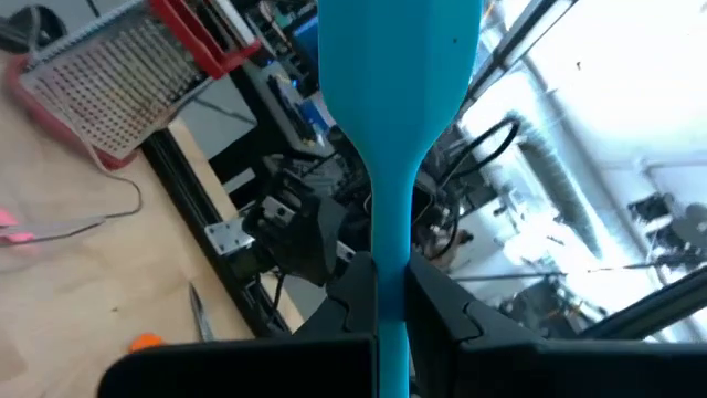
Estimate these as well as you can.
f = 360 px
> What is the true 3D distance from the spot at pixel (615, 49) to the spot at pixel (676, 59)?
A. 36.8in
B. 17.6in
B
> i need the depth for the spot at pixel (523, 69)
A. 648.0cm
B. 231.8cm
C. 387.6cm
C
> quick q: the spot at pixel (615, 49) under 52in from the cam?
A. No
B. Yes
A
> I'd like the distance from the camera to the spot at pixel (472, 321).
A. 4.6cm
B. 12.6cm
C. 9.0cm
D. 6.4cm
D
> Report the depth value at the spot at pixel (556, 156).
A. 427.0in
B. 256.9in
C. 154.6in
C
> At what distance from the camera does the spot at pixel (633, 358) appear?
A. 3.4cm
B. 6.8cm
A
